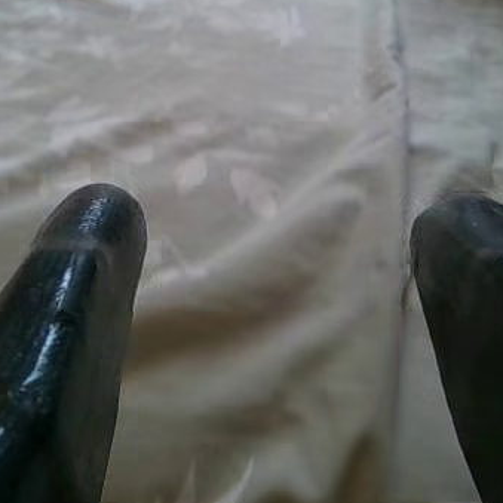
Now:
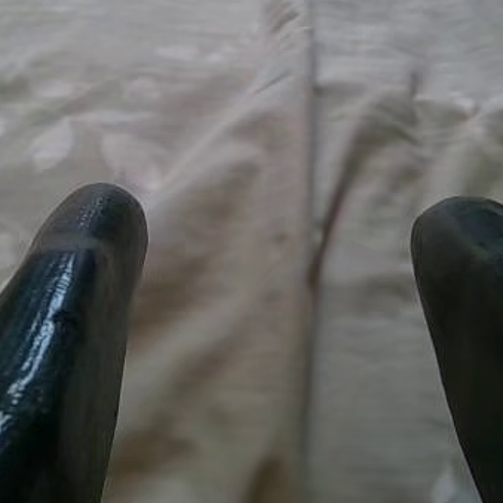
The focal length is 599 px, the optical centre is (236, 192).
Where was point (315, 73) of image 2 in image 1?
[408, 135]
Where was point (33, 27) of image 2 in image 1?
[174, 78]
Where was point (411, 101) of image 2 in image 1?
[490, 168]
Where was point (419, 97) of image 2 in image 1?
[497, 164]
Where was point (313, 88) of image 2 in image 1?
[408, 147]
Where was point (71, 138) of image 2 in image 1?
[206, 170]
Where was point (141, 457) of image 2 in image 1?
[261, 422]
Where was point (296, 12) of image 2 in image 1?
[393, 84]
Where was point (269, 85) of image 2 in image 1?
[369, 142]
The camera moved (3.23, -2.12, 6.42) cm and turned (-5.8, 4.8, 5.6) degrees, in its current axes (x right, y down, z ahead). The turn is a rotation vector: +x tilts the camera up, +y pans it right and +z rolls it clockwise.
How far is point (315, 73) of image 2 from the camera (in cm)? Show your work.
Match in image 1: (408, 135)
Lens distortion: small
Corrected for the turn = (408, 135) rotated by (5.8, -4.8, -5.6) degrees = (348, 61)
Shift in x = 348 − 315 = 33 px
Pixels from centre = 348 − 236 = 112 px
Depth = (focal length × move right − pixels from centre × move ahead) / shift = (599 × 3.23 − 112 × 6.42) / 33 = (1934.77 − 719.04) / 33 = 1215.73 / 33 = 36.8 cm
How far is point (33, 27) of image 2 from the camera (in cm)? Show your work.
Match in image 1: (174, 78)
Lens distortion: small
Corrected for the turn = (174, 78) rotated by (5.8, -4.8, -5.6) degrees = (106, 21)
Shift in x = 106 − 33 = 73 px
Pixels from centre = 106 − 236 = -130 px
Depth = (focal length × move right − pixels from centre × move ahead) / shift = (599 × 3.23 − (-130) × 6.42) / 73 = (1934.77 − (-834.6)) / 73 = 2769.37 / 73 = 37.9 cm
